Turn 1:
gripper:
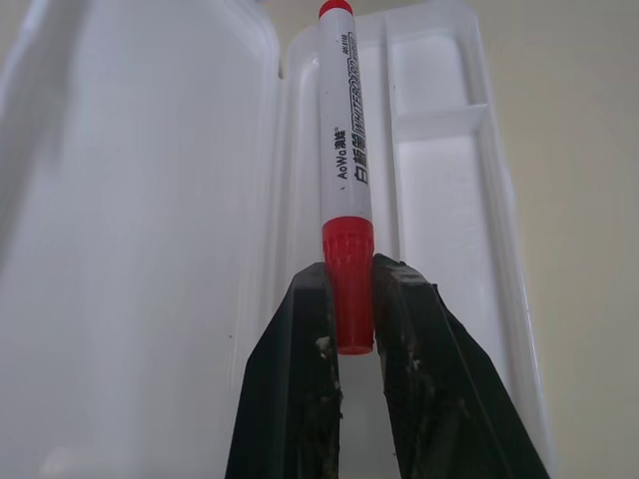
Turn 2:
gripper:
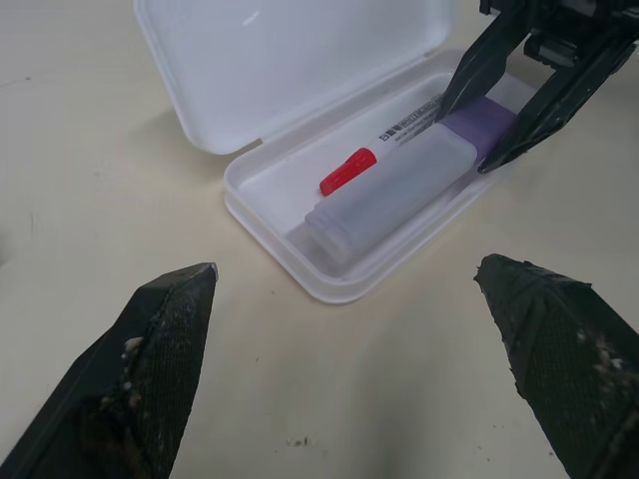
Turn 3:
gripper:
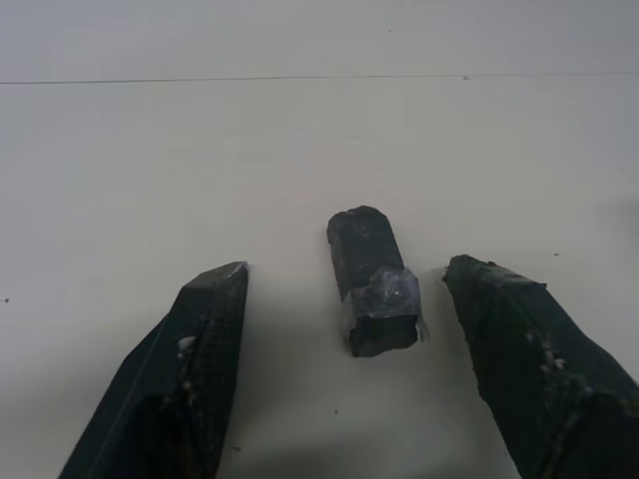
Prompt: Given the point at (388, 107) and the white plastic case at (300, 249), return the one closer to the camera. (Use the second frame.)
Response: The white plastic case at (300, 249) is the nearer one.

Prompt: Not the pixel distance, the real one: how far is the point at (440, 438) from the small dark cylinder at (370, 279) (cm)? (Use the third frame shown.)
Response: About 3.8 cm, straight-line.

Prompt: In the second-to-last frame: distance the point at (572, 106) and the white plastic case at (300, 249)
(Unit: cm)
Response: Estimated: 13.5 cm.

